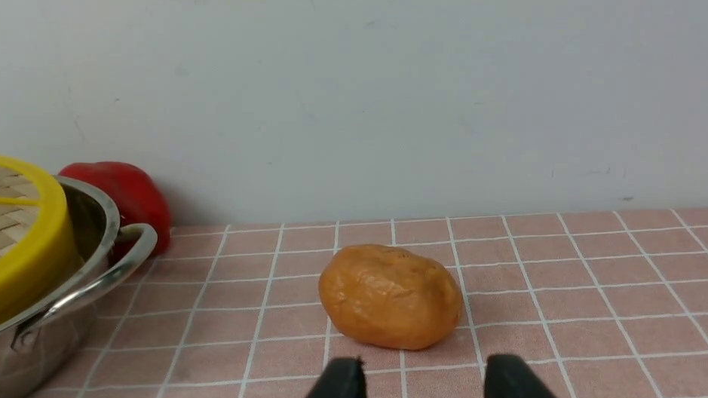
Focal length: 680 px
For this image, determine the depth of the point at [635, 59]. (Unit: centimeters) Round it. Roughly 49 centimeters from the viewpoint.
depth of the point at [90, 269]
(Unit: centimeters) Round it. I'd estimate 39 centimeters.
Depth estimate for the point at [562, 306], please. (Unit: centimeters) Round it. I'd say 42 centimeters.
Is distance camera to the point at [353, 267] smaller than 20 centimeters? no
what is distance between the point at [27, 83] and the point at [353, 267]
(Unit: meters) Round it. Around 0.31 meters, point to point.
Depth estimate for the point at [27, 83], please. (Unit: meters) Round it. 0.54 meters or so.
